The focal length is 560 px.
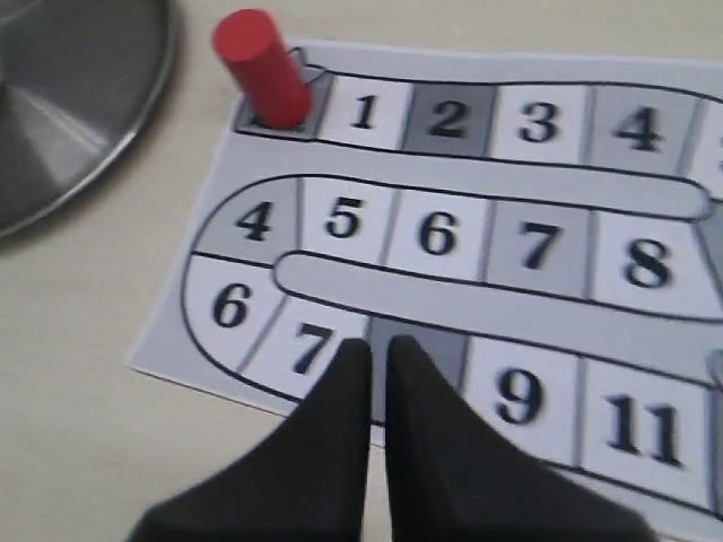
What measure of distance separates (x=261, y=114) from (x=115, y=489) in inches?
7.84

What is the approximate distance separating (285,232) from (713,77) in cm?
22.6

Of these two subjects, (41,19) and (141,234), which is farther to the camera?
(41,19)

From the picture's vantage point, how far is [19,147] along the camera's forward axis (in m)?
0.348

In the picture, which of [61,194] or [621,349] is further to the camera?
[61,194]

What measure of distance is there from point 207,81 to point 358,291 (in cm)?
17.2

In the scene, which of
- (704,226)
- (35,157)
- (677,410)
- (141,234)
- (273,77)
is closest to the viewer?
(677,410)

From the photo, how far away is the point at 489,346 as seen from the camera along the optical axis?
245 mm

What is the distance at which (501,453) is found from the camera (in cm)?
7.2

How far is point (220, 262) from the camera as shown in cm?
28.9

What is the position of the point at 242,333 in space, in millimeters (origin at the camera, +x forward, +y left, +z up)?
(270, 57, -41)

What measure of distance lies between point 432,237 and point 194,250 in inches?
4.91

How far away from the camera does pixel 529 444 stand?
0.740 ft

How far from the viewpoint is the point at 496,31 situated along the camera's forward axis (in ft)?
1.038

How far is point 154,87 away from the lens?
0.334m

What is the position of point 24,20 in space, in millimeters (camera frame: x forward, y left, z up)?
(399, 239, 162)

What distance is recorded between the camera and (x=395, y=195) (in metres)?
0.285

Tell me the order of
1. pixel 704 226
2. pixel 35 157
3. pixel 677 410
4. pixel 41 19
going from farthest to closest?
1. pixel 41 19
2. pixel 35 157
3. pixel 704 226
4. pixel 677 410

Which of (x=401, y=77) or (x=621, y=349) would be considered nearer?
(x=621, y=349)

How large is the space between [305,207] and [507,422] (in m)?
0.144

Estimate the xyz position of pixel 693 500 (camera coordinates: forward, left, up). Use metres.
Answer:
(0.207, -0.123, -0.093)

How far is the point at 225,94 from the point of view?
337 mm

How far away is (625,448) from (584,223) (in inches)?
3.88
